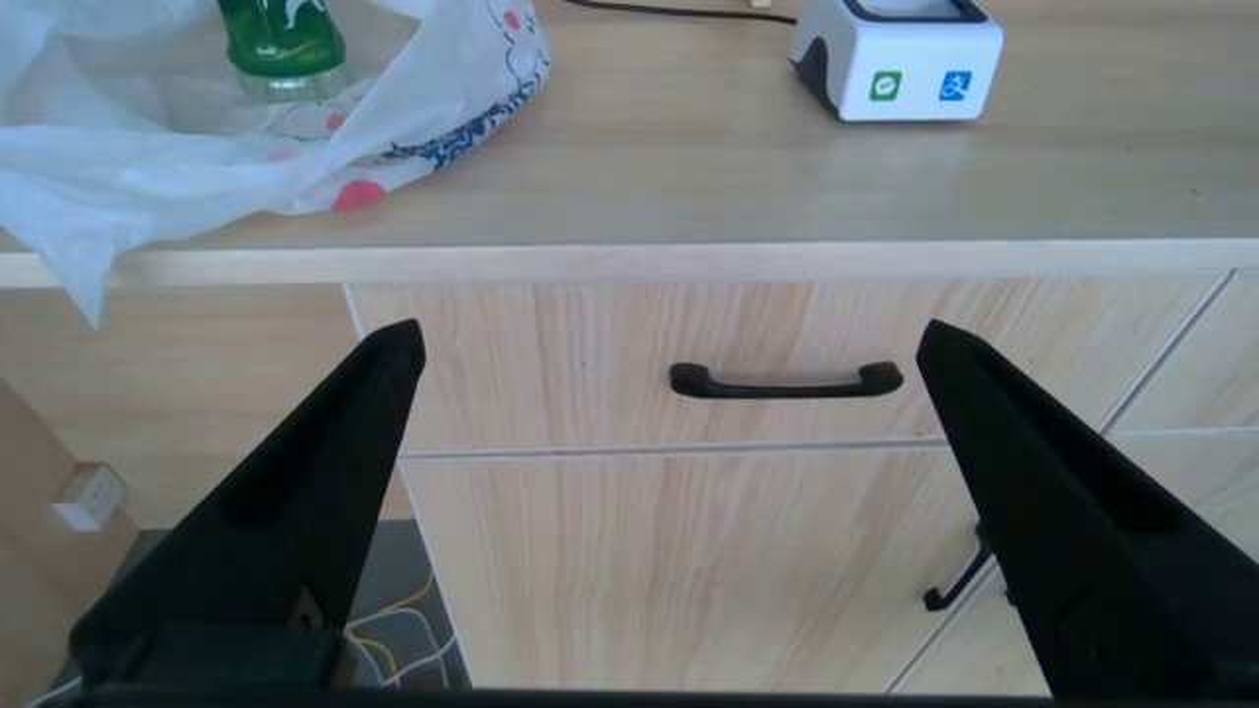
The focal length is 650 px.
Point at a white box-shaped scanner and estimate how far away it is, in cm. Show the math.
Location: (894, 58)
Endpoints: (793, 60), (998, 60)
Size in pixels = 998 - 793 = 205 px
True size ≈ 12.8 cm
Distance from the camera = focal length × true size / size in pixels = 650 × 12.8 / 205 = 40.6 cm
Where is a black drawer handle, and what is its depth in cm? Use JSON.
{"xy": [693, 382], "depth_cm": 35.4}
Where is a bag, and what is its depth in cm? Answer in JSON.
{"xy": [146, 158], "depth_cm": 27.4}
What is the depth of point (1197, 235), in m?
0.329
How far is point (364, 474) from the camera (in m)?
0.101
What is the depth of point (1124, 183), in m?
0.368
